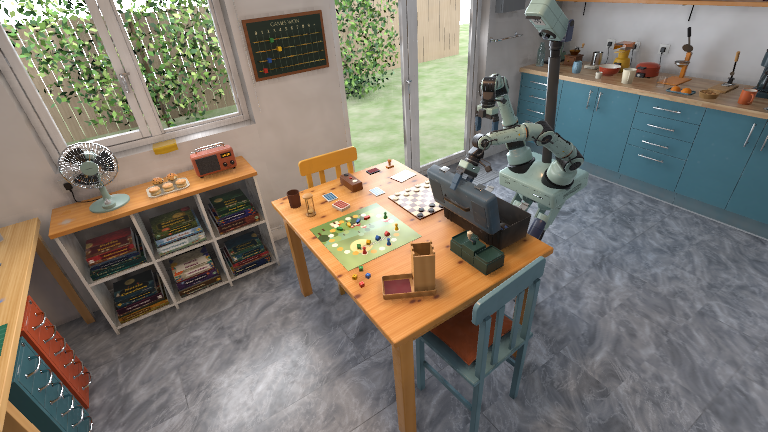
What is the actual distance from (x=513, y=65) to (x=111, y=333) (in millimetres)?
4142

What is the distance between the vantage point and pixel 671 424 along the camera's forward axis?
1.82 m

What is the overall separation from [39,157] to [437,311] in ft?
7.75

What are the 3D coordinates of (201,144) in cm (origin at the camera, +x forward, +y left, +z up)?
(264.5, 124.0, 48.6)

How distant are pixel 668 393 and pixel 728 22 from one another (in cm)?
288.8

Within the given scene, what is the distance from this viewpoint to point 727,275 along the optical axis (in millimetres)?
2598

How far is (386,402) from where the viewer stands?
2011mm

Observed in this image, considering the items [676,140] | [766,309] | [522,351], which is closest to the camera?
[522,351]

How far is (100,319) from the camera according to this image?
2651 millimetres

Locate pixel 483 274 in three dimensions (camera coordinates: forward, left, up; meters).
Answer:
(1.674, -0.428, -0.252)

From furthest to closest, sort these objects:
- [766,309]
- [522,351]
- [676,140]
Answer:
[676,140], [766,309], [522,351]

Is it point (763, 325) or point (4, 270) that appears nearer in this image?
point (4, 270)

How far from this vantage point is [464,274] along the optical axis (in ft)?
5.52

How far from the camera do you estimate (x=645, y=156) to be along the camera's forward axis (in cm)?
327.2

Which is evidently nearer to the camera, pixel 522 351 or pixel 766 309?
pixel 522 351

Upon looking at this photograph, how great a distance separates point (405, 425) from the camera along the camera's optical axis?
5.838 ft

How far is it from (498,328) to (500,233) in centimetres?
43.0

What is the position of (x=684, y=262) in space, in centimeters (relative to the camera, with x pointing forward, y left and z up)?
(273.1, -210.8, -32.6)

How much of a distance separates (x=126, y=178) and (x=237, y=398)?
1.54 m

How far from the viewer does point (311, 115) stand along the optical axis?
3.00 metres

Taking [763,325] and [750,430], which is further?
[763,325]

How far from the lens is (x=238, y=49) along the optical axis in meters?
2.52

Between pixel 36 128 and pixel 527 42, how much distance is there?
4.07 metres
